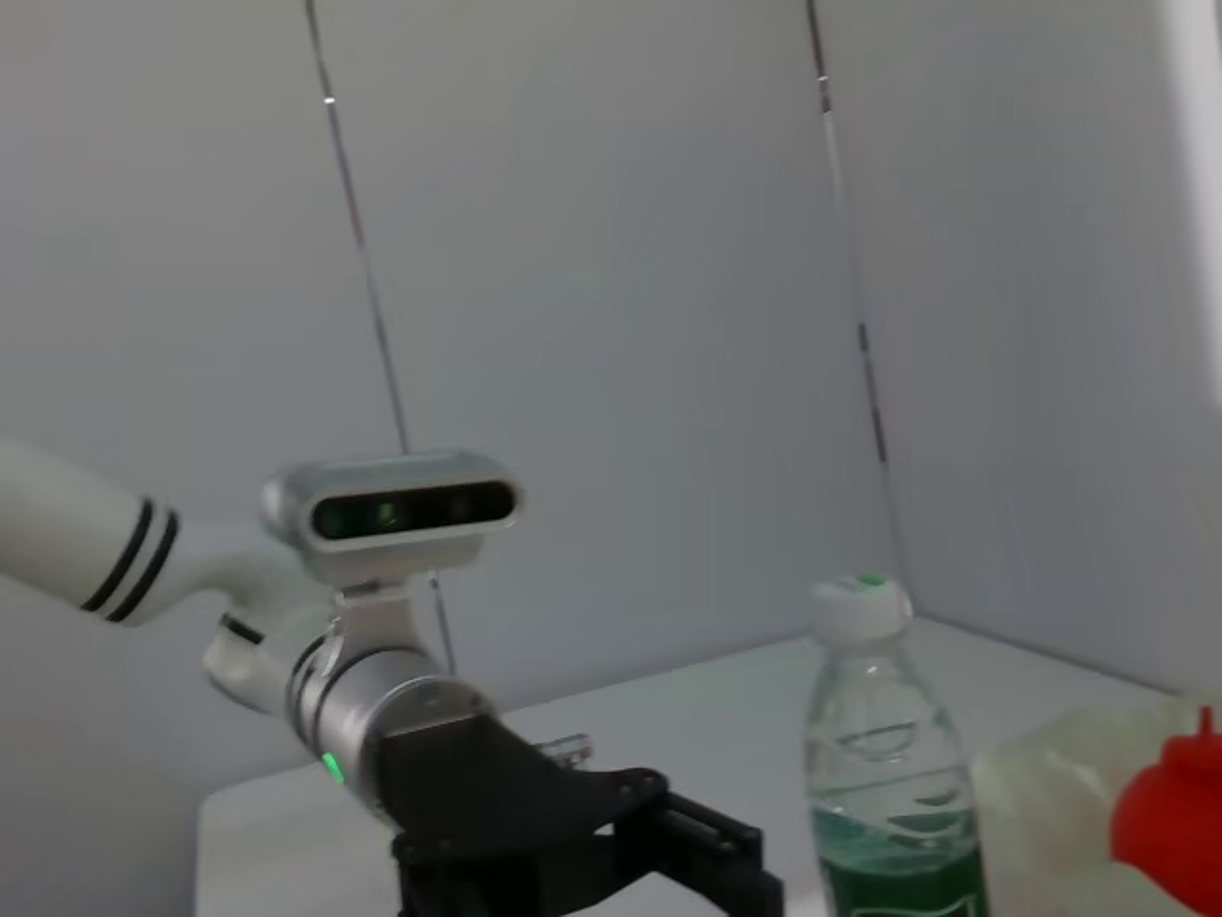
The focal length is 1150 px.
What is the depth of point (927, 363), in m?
0.95
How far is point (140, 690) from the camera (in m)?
0.86
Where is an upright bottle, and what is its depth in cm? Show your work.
Pixel: (888, 784)
Edge pixels: (805, 763), (958, 741)
Span in pixels = sqrt((958 - 805)**2 + (763 - 741)**2) = 155 px
Physical span ~ 5.5 cm
Distance = focal length * physical span / span in pixels = 1150 * 5.5 / 155 = 40.8 cm
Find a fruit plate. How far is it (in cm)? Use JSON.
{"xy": [1051, 784], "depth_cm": 53.9}
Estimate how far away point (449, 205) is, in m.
0.90
